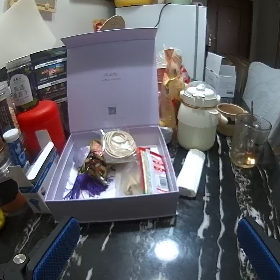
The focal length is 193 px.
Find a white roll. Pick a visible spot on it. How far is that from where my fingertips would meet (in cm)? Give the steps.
Where the fingertips would meet: at (160, 213), depth ~ 12.9 cm
White roll: at (191, 173), depth ~ 38.0 cm
Ahead = object depth - fingertip depth = 38.0 - 12.9 = 25.1 cm
Right of the fingertips ~ 6.4 cm
Down from the fingertips ~ -0.9 cm
Distance = sqrt(ahead**2 + right**2 + down**2) = sqrt(25.1**2 + 6.4**2 + (-0.9)**2) = 25.9 cm
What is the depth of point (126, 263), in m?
0.252
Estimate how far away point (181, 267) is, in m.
0.248
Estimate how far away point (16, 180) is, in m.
0.259
